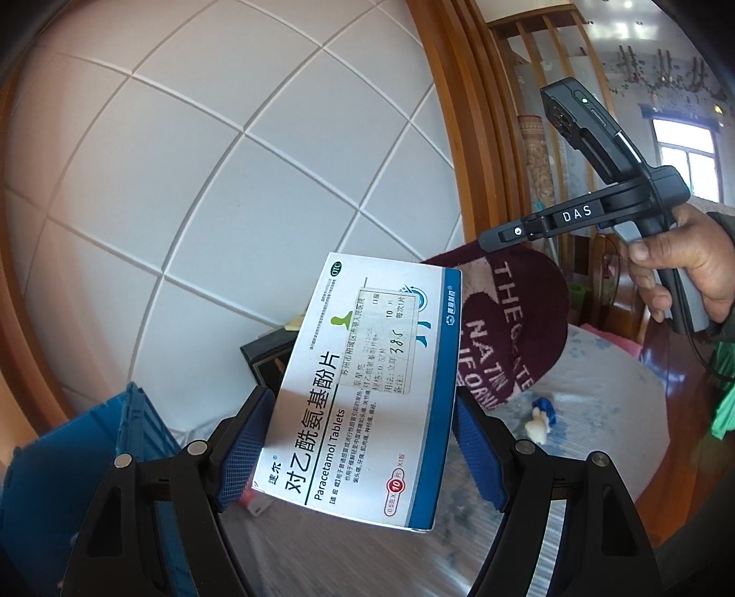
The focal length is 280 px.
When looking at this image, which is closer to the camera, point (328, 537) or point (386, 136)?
point (328, 537)

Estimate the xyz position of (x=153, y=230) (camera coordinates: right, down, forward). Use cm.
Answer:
(-51.8, -20.6, 54.0)

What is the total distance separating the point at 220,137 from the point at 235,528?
90.6 centimetres

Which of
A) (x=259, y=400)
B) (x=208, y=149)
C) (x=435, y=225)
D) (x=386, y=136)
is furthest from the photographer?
(x=435, y=225)

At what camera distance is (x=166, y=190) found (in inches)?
20.89

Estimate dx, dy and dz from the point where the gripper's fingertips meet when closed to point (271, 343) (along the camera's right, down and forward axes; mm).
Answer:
(-233, 41, 570)

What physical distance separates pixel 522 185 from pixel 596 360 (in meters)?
0.90

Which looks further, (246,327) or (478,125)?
(478,125)

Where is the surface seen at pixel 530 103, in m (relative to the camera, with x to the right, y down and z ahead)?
(1.015, -1.269, 1.123)

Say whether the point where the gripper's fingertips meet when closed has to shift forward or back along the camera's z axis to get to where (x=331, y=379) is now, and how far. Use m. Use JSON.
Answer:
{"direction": "back", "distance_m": 0.018}

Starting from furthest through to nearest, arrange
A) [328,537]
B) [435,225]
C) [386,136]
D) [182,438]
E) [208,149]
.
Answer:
[435,225], [386,136], [182,438], [208,149], [328,537]

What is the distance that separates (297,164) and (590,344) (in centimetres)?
102.8

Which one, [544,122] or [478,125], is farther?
[544,122]

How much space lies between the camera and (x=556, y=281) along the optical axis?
206 millimetres

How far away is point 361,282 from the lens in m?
0.14

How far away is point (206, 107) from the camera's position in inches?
20.20

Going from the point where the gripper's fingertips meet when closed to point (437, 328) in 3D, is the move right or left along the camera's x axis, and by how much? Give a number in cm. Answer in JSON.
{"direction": "right", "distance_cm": 3.3}

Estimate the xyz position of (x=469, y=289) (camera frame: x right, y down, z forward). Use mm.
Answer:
(89, -20, 223)

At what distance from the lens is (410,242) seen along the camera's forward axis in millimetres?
998

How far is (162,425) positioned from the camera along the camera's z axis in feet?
1.28

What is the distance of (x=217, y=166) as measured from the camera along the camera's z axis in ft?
1.93

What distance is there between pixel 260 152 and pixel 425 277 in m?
0.72

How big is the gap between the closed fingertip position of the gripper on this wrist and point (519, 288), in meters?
0.17

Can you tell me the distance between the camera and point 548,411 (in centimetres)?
47.9

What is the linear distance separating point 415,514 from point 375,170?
3.070ft

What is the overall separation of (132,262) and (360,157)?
2.405 feet

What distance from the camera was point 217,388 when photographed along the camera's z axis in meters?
0.73
